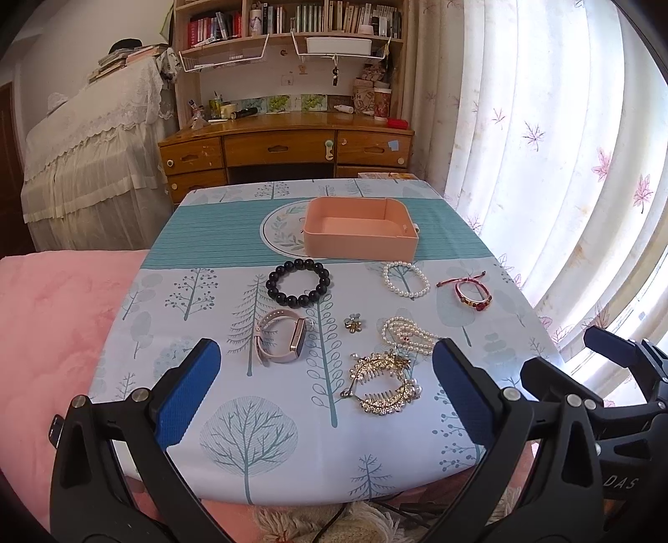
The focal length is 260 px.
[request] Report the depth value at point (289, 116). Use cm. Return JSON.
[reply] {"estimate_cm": 117.5}
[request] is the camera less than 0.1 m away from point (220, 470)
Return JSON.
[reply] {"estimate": false}
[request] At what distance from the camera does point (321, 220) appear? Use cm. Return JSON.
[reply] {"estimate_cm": 48.6}
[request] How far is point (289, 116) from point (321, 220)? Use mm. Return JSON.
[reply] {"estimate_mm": 984}
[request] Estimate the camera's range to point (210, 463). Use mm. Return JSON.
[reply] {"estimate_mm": 171}
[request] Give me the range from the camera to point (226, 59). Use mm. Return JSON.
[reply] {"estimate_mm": 1083}
